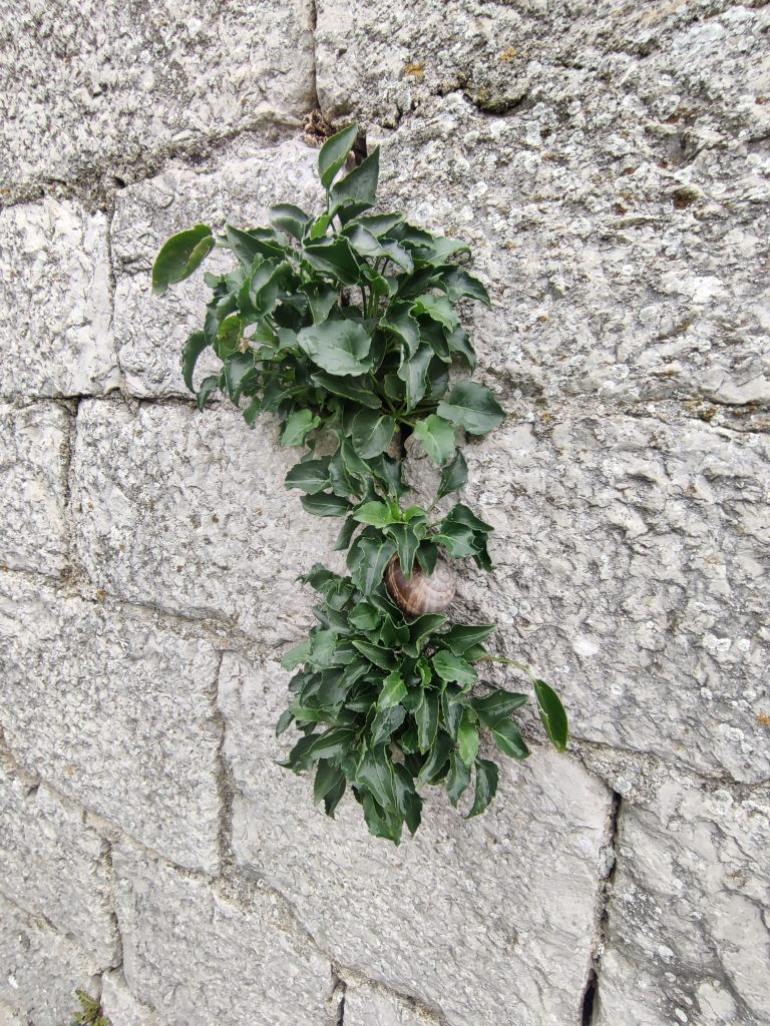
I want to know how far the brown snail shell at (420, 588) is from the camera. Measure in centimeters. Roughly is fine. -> 34
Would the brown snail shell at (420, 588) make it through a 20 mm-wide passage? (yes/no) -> no
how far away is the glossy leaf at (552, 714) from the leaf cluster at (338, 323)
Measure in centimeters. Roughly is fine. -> 21
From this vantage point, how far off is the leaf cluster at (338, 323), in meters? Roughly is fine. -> 0.32
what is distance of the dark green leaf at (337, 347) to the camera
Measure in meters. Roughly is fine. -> 0.32
